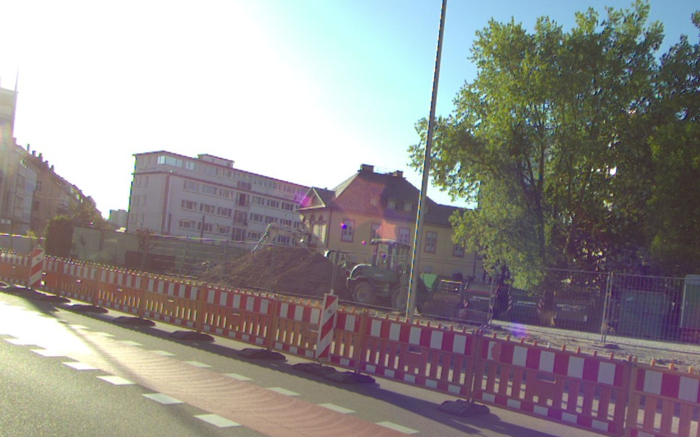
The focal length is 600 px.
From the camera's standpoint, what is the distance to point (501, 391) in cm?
958

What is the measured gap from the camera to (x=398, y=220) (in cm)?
7375

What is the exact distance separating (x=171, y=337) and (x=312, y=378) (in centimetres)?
404

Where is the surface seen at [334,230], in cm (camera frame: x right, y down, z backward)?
(-176, 144, -7275)

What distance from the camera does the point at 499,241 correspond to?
36.3m

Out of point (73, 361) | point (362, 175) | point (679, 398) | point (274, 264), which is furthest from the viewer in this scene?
point (362, 175)

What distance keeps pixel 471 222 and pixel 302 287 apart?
46.7 ft

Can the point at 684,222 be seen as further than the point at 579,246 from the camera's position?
No

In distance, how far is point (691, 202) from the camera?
3248 centimetres

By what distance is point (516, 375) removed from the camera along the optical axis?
10.9 m

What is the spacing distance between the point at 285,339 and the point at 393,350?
2418 millimetres

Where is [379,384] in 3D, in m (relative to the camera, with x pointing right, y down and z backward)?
(0.48, 2.58, -9.45)

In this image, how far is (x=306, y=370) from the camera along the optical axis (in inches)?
386

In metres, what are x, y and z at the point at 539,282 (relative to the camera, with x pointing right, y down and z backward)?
(12.67, 4.09, -38.57)

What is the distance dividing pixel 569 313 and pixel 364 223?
46843mm

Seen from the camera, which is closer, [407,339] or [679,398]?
[679,398]

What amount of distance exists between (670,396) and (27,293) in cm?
1754

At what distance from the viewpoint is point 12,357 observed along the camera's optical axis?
8.30m

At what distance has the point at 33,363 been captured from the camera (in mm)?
7938

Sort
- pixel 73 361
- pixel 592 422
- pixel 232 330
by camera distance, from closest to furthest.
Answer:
pixel 592 422 → pixel 73 361 → pixel 232 330

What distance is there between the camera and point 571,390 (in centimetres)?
1012

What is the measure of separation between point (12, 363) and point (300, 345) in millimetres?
5593

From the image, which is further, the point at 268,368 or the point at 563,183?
the point at 563,183
